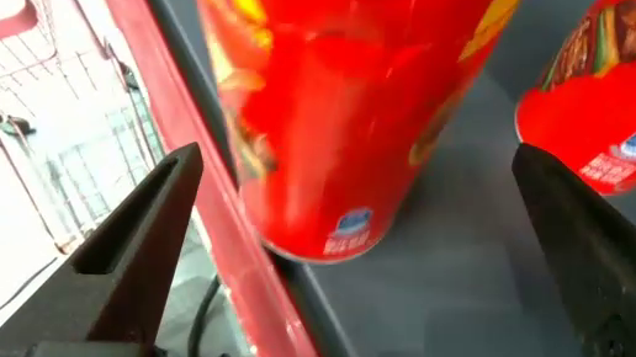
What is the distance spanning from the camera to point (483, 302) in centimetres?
16.2

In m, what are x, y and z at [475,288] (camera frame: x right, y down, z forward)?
(0.064, 0.045, 0.164)

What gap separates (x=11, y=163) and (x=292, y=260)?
49.99 inches

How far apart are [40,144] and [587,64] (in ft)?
4.530

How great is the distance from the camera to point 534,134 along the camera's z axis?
183mm

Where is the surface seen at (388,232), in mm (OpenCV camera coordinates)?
(30, 23, 172)

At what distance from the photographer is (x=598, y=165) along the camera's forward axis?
0.540 ft

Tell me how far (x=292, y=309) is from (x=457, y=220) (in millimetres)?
80

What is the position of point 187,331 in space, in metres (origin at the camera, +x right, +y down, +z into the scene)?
(-0.316, 0.372, 0.987)

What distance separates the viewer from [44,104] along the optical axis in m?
1.235

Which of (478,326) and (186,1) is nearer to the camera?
(478,326)

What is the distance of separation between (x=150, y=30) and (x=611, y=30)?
0.203 metres

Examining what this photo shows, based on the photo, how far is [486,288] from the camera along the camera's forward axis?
164mm

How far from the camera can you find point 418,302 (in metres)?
0.161

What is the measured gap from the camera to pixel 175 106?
0.190 meters

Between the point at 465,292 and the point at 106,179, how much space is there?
1162 millimetres

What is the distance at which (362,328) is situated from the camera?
15.5cm

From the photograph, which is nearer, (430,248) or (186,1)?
(430,248)

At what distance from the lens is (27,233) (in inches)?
42.40

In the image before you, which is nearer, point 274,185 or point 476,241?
point 274,185

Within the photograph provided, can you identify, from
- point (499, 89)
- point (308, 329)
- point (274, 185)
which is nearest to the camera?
point (274, 185)

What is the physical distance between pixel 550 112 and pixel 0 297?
1275 millimetres

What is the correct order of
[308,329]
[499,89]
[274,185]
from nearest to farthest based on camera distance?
[274,185]
[308,329]
[499,89]
